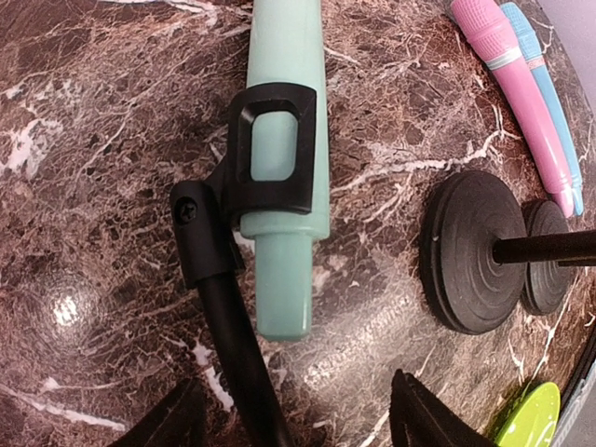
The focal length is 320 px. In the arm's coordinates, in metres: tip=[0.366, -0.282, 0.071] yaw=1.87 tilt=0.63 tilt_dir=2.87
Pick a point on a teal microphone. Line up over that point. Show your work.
Teal microphone: at (286, 53)
Going straight down, the gripper lands at: (254, 349)
Offset right in the image ≈ 0.001 m
Offset up in the image ≈ 0.121 m
Image right, in the arm's axes = (cos(yaw), sin(yaw)) = (cos(1.87), sin(1.87)) = (-0.295, 0.956)
Image up, in the arm's axes = (-sin(yaw), cos(yaw)) = (-0.956, -0.295)
Move = offset right × image right + offset up × image up = 0.001 × (-0.295, 0.956) + 0.121 × (-0.956, -0.295) = (-0.116, -0.035) m
Target = tip + move = (0.366, -0.282) + (-0.116, -0.035) = (0.250, -0.317) m
Distance to move = √((-0.116)² + (-0.035)²) = 0.121 m
Lined up already (within 0.02 m)? 0.121 ≥ 0.02, so no
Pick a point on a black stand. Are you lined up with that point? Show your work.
Black stand: at (477, 247)
Going straight down, the gripper lands at: (254, 349)
Offset right in the image ≈ 0.135 m
Offset up in the image ≈ 0.047 m
Image right, in the arm's axes = (cos(yaw), sin(yaw)) = (cos(1.87), sin(1.87)) = (-0.295, 0.956)
Image up, in the arm's axes = (-sin(yaw), cos(yaw)) = (-0.956, -0.295)
Move = offset right × image right + offset up × image up = 0.135 × (-0.295, 0.956) + 0.047 × (-0.956, -0.295) = (-0.085, 0.115) m
Target = tip + move = (0.366, -0.282) + (-0.085, 0.115) = (0.281, -0.167) m
Distance to move = √((-0.085)² + 0.115²) = 0.143 m
Lined up (within 0.02 m)? 0.143 ≥ 0.02, so no
